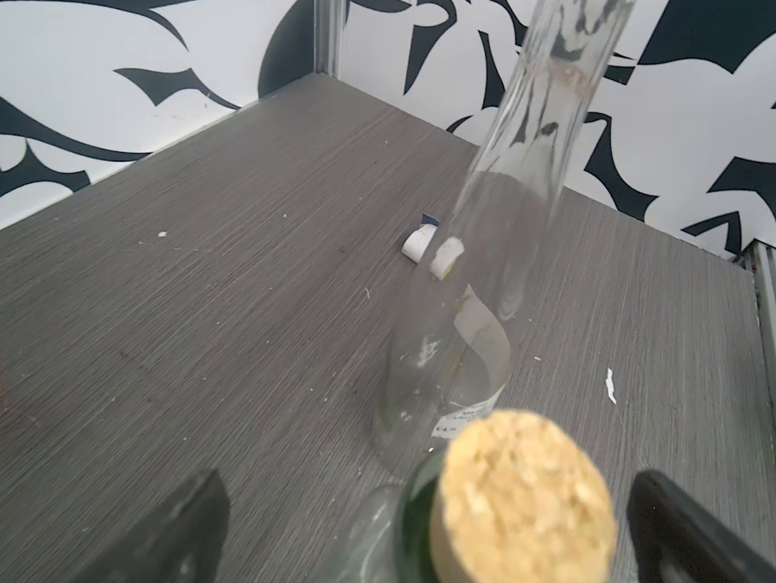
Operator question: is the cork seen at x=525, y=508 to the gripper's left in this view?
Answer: no
